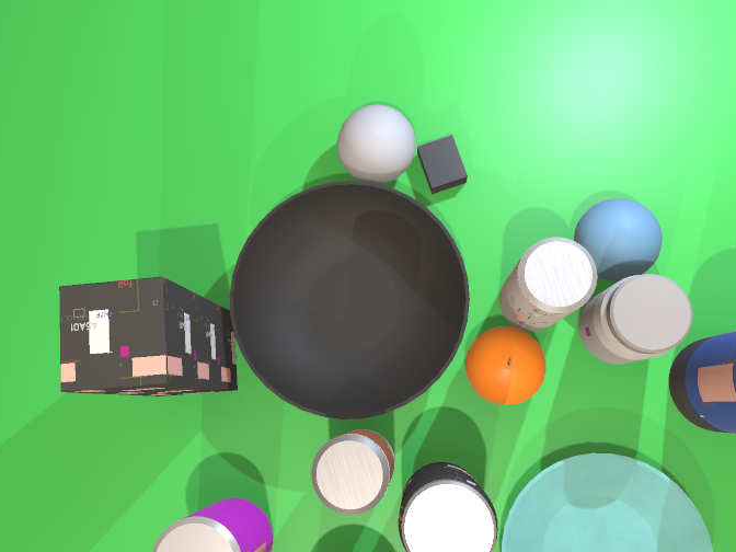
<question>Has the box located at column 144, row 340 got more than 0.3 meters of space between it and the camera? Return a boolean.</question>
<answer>true</answer>
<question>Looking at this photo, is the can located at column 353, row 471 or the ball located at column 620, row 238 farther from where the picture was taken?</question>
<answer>ball</answer>
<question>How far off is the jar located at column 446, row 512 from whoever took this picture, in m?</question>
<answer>0.506</answer>
